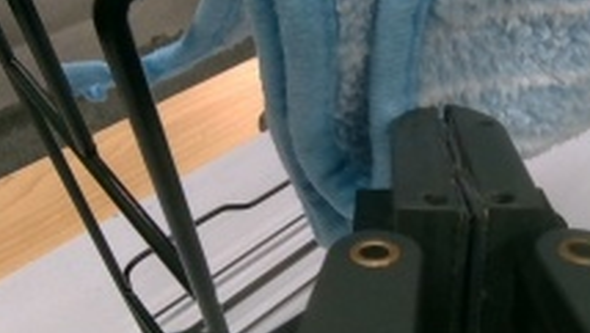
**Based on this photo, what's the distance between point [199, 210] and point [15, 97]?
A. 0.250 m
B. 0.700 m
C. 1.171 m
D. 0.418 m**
C.

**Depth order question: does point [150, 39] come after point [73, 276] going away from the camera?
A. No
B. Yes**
B.

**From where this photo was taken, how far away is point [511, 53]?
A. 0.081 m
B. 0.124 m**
B.

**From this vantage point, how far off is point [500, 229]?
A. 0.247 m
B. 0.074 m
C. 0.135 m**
B.

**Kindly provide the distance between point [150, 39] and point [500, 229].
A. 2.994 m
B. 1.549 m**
B.

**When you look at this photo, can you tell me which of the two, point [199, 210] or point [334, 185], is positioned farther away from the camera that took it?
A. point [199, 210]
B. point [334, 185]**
A.

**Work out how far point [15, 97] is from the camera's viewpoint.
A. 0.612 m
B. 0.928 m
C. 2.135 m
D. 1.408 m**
D.

